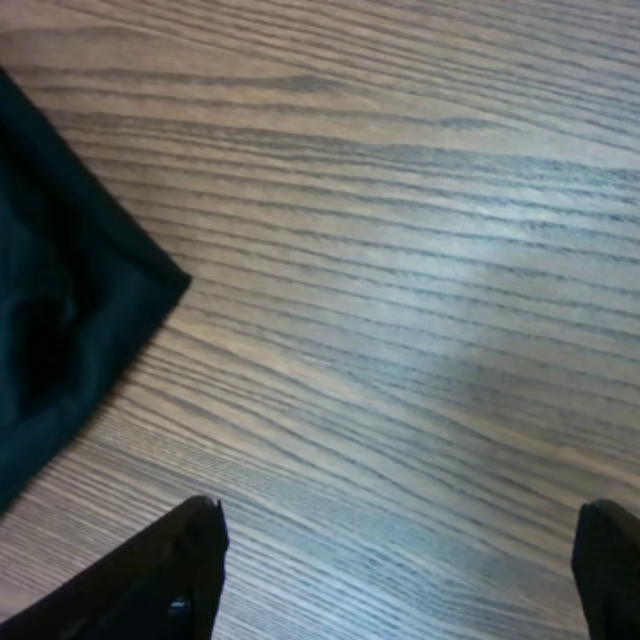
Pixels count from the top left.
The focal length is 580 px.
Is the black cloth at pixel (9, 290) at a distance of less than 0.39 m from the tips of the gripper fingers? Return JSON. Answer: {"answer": true}
